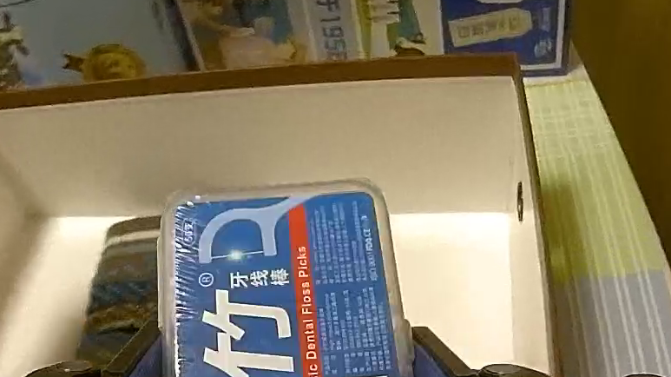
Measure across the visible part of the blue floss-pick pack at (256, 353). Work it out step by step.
Real size ≈ 4.8 cm
Edges: (165, 358), (410, 345)
Apparent size = √((410 − 165)² + (358 − 345)²) = 245 px
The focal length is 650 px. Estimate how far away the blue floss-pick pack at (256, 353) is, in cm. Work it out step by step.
Depth = focal length × real size ÷ apparent size = 650 × 4.8 ÷ 245 = 12.7 cm
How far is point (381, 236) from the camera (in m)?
0.135
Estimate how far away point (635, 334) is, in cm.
30.6
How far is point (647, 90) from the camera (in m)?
0.588
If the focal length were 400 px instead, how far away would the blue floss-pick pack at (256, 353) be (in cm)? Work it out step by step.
Depth = focal length × real size ÷ apparent size = 400 × 4.8 ÷ 245 = 7.8 cm
